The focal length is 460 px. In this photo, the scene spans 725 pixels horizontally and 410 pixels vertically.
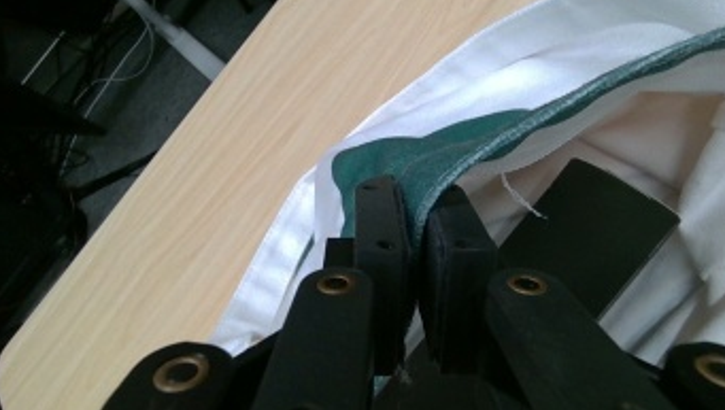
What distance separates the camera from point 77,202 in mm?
1531

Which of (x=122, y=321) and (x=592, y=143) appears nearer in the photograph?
(x=592, y=143)

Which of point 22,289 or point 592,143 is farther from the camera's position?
point 22,289

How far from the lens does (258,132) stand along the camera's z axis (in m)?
0.37

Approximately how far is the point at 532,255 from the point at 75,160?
1.80 meters

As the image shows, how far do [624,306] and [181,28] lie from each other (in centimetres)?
165.8

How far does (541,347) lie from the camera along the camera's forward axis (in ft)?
0.20

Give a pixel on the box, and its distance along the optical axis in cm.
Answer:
(594,215), 18.5 cm

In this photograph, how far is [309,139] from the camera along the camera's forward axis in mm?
343

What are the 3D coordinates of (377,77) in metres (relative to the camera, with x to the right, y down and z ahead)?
(0.011, -0.092, 0.335)

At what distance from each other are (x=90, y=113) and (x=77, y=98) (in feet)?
0.38

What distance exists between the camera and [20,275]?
4.415 feet

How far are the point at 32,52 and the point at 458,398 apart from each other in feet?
6.96

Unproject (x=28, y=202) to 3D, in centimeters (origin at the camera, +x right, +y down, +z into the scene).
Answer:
(-100.7, -0.6, 141.0)

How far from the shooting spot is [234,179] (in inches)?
14.32

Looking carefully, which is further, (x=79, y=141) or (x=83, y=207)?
(x=79, y=141)

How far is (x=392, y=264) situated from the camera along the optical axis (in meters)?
0.08

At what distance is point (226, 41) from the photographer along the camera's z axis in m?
1.48
